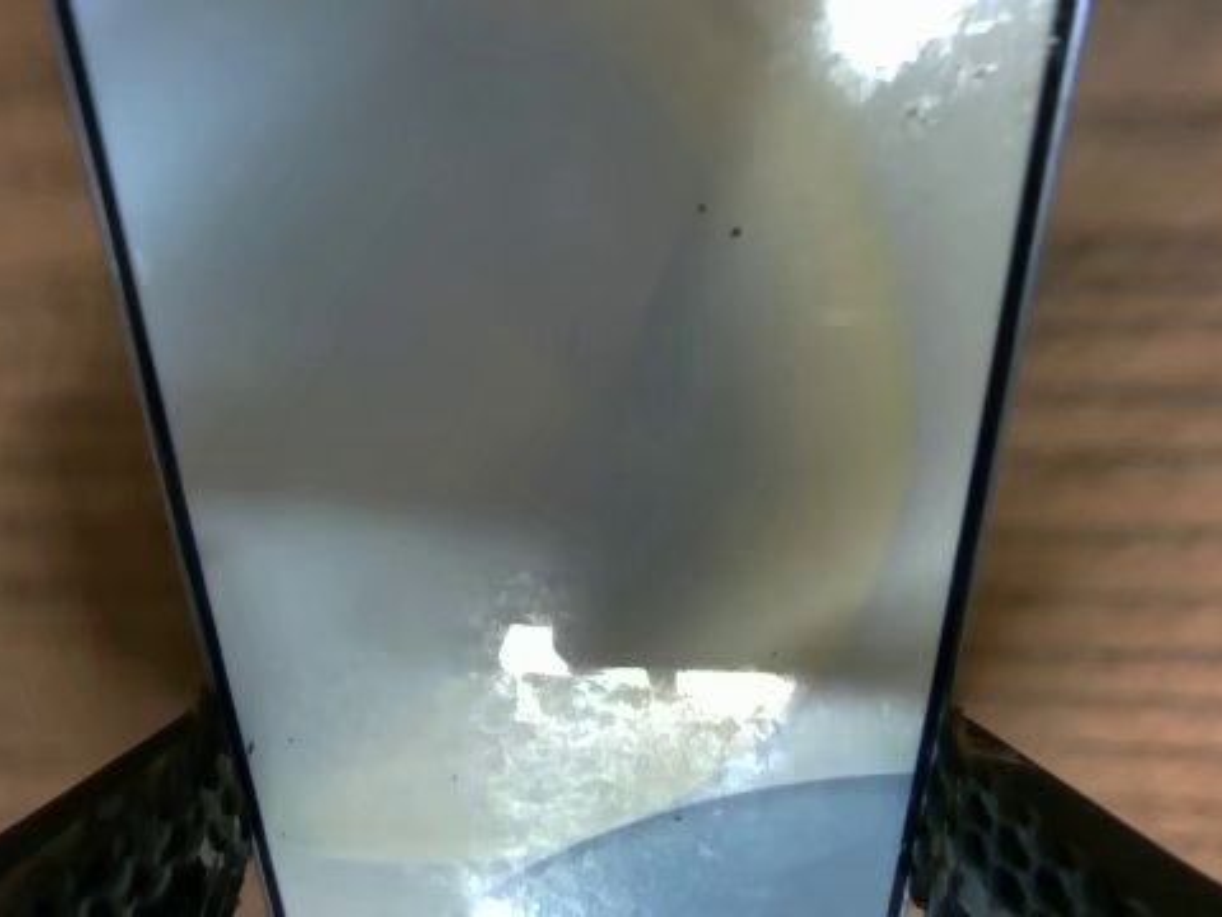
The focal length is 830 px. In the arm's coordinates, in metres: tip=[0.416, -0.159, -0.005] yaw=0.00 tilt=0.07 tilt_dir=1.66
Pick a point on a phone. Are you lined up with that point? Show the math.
Phone: at (576, 258)
Spot straight below the gripper: (584, 752)
Error right in the picture ≈ -0.001 m
Error up in the picture ≈ 0.056 m
Picture right, in the arm's axes = (cos(yaw), sin(yaw)) = (cos(0.00), sin(0.00)) = (1.000, 0.000)
Picture up, in the arm's axes = (-sin(yaw), cos(yaw)) = (0.000, 1.000)
Move = error right × picture right + error up × picture up = -0.001 × (1.000, 0.000) + 0.056 × (0.000, 1.000) = (-0.001, 0.056) m
New position = tip + move = (0.416, -0.159) + (-0.001, 0.056) = (0.415, -0.103) m
Length of the move = √((-0.001)² + 0.056²) = 0.056 m
Lined up (within 0.02 m)? 0.056 ≥ 0.02, so no
